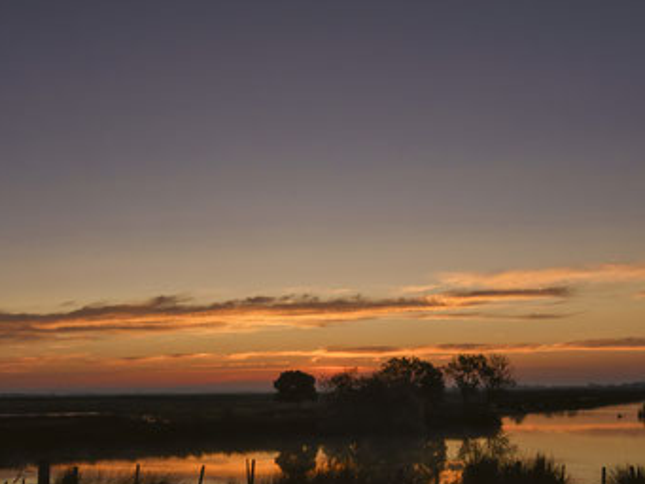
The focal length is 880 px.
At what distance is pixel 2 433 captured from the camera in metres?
33.6

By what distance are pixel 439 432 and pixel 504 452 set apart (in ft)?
57.1

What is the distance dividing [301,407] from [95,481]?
5534cm

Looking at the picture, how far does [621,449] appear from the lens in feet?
105

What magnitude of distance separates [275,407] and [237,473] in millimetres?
45462

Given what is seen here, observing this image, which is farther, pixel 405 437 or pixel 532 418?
pixel 532 418

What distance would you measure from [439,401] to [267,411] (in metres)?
12.3

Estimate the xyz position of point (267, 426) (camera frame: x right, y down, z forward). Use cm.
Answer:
(-285, 961, 4514)

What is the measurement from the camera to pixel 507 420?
58.3 meters

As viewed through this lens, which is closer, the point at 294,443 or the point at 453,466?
the point at 453,466

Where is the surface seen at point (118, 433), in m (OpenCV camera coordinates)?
(-9.00, 8.48, 37.87)

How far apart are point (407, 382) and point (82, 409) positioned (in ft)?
117

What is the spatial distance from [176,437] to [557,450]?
1654cm

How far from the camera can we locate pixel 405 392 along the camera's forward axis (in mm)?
40401

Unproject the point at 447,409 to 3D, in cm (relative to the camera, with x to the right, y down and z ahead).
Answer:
(887, 1198, 6282)

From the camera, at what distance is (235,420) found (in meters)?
48.6

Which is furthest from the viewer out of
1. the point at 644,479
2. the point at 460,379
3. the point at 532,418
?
the point at 460,379

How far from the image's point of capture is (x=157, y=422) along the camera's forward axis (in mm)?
43217

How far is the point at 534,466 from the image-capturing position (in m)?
15.7

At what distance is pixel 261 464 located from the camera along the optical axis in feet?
81.8

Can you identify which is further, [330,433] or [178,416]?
[178,416]

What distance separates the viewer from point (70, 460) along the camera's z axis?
2738 cm

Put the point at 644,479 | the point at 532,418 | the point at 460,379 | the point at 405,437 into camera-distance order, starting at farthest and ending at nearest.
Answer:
the point at 460,379 → the point at 532,418 → the point at 405,437 → the point at 644,479
